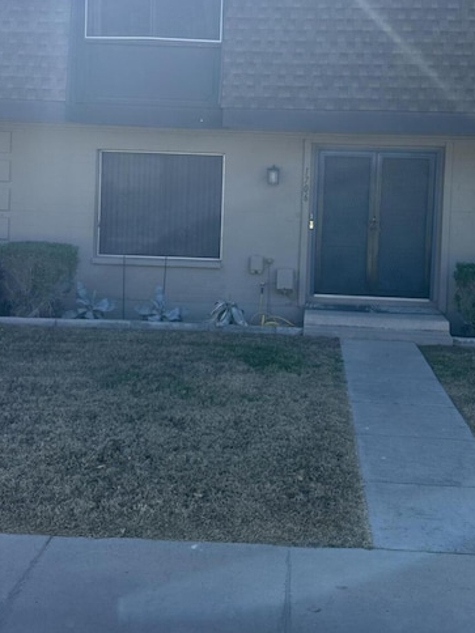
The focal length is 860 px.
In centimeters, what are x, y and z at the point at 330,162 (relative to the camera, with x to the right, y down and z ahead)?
(128, -212, 1170)

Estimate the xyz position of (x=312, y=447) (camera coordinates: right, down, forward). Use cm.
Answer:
(55, 95, 640)

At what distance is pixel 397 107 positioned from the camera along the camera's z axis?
1075 centimetres

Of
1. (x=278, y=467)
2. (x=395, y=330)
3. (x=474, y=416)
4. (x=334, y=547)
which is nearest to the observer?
(x=334, y=547)

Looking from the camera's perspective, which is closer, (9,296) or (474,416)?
(474,416)

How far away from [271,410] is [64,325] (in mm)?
4389

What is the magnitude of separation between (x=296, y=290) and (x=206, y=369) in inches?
134

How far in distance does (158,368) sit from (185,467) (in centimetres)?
277

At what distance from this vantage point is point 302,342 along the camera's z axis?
10191 mm

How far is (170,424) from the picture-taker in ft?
22.5

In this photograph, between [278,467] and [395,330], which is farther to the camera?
[395,330]

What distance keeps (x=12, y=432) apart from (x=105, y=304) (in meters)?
5.15

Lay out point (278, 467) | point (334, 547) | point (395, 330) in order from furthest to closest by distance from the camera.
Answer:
point (395, 330), point (278, 467), point (334, 547)

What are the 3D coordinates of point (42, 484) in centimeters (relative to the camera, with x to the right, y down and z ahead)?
(-124, 106, 568)

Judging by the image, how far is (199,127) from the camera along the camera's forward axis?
1123 cm

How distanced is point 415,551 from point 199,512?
1291 millimetres

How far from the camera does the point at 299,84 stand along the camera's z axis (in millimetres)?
10854

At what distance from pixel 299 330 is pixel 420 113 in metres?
3.18

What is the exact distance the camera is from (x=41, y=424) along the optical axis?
6790 millimetres

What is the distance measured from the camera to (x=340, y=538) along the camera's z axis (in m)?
5.01

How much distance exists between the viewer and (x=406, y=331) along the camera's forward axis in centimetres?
1054

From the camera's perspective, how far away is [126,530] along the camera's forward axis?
509cm

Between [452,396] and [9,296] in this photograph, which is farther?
[9,296]
